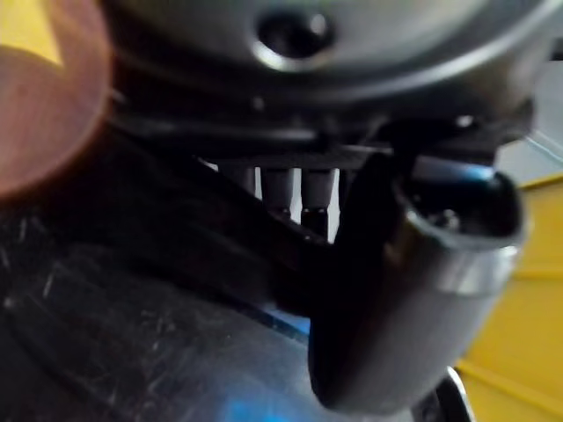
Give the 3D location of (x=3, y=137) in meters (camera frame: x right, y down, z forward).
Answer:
(-0.070, -0.021, 0.061)

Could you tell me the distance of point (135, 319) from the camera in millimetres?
69

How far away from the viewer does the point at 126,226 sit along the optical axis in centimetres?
7.0

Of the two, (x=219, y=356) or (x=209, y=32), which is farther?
(x=219, y=356)

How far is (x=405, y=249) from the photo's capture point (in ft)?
0.146

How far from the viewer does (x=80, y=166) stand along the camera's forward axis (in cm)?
6.7

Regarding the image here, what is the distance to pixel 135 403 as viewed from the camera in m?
0.065

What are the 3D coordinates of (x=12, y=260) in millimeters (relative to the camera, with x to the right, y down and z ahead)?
(-70, 9, 64)

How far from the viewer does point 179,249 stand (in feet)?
0.238

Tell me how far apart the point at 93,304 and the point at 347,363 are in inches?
2.54

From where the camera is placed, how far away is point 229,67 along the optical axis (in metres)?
0.043

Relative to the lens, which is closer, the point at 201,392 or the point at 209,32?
the point at 209,32

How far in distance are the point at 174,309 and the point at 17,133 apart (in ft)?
0.189

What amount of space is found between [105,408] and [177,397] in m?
0.016

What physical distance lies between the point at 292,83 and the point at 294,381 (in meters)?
0.077

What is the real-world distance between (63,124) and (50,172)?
0.042ft

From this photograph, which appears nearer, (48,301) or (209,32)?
(209,32)

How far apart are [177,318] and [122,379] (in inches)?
0.72

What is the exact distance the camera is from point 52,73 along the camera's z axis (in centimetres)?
5.6

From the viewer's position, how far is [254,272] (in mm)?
75

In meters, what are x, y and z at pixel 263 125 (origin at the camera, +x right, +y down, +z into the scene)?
(-0.006, -0.019, 0.050)
